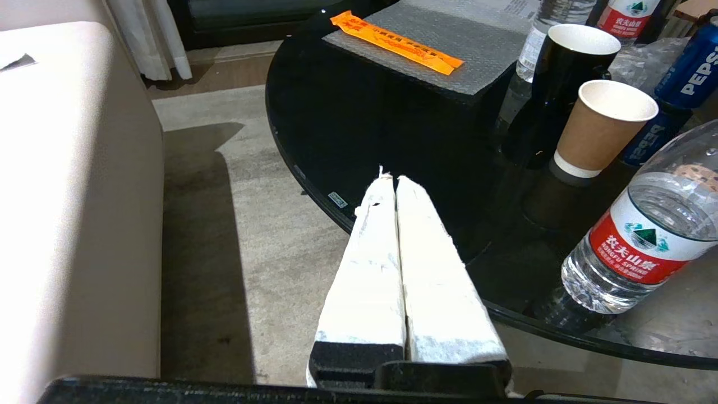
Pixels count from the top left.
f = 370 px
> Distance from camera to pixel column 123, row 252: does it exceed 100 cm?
Nope
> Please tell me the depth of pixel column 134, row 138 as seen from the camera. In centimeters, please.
Approximately 63.6 cm.
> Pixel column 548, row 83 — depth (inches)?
19.8 in.
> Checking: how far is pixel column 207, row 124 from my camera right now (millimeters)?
Depth: 1191 mm.
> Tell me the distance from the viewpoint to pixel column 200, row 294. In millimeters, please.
About 788 mm.
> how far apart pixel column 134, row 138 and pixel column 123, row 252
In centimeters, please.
Straight line: 24.6 cm.
